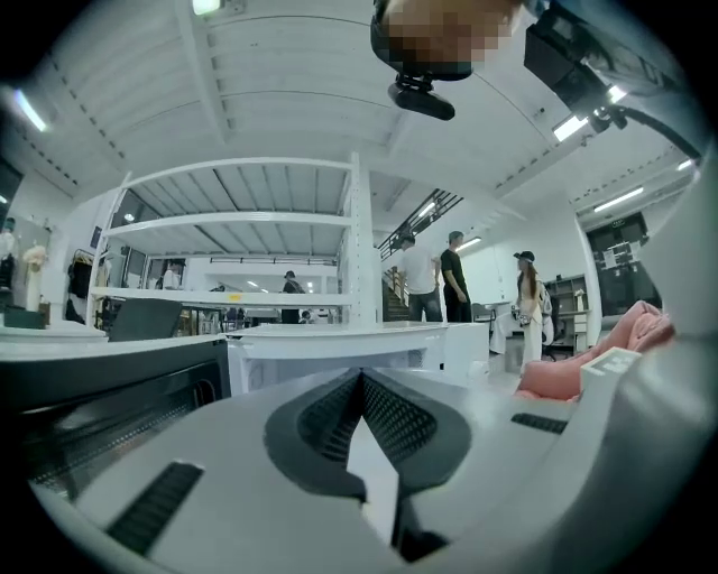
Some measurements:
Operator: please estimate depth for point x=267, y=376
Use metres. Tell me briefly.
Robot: Estimated at 0.359 meters.
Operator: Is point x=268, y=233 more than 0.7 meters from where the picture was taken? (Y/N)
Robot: Y
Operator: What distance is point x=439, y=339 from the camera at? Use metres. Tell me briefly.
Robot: About 0.264 meters from the camera.
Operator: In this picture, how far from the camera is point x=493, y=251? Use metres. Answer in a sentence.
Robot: The camera is 3.245 meters from point x=493, y=251.
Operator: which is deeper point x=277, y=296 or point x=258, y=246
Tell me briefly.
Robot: Farther: point x=258, y=246
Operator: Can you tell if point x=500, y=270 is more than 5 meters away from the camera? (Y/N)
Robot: N
